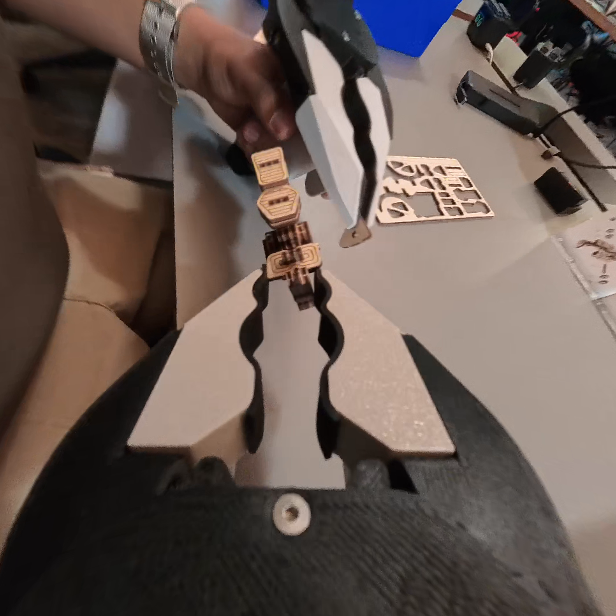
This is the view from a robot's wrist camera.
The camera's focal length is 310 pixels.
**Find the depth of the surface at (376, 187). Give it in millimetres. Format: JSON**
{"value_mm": 158}

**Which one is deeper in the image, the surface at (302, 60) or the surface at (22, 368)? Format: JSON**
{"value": "surface at (22, 368)"}

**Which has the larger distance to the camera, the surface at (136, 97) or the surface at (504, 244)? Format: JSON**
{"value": "surface at (136, 97)"}

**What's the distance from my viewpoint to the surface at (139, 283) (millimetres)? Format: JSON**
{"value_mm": 280}

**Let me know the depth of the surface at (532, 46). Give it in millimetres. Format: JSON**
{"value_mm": 1900}

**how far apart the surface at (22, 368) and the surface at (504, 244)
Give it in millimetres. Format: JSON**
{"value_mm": 432}

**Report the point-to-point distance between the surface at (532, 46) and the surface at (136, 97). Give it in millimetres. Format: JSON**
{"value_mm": 2405}

